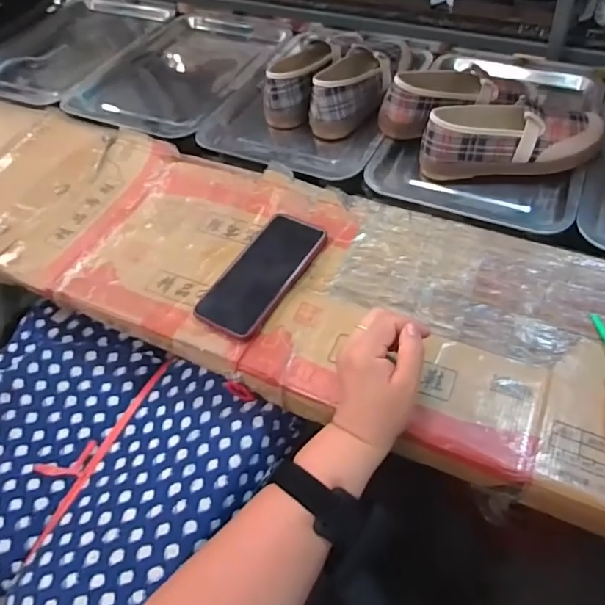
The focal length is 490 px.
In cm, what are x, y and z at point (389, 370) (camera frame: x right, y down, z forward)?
(7.3, 5.5, 40.3)

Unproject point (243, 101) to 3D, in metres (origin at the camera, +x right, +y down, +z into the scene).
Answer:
(-0.095, -0.338, 0.816)

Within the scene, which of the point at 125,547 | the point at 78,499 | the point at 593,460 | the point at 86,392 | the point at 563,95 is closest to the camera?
the point at 593,460

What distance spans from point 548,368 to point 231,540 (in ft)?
1.034

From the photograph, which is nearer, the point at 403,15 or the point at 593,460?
the point at 593,460

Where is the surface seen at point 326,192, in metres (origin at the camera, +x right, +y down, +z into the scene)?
(0.034, -0.146, 0.639)

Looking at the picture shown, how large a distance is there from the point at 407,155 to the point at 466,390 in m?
0.359

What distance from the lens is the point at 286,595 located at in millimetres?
378

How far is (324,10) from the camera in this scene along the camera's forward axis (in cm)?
102.3

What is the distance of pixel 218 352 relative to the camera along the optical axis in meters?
0.532

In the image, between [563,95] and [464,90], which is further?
[563,95]

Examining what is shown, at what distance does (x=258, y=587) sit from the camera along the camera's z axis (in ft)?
1.221

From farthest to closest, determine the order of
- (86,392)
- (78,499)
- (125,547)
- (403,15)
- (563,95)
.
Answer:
(403,15)
(563,95)
(86,392)
(78,499)
(125,547)

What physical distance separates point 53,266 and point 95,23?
0.742 metres

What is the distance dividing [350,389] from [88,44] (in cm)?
104.5

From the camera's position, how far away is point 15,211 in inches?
28.89

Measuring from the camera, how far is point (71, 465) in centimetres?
60.0

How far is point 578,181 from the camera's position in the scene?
566 millimetres

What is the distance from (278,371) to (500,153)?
378 mm

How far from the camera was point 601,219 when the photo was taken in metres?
0.552

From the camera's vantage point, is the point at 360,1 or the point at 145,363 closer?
the point at 145,363

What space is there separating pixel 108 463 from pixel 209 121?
0.500m

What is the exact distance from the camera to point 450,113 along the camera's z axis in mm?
594
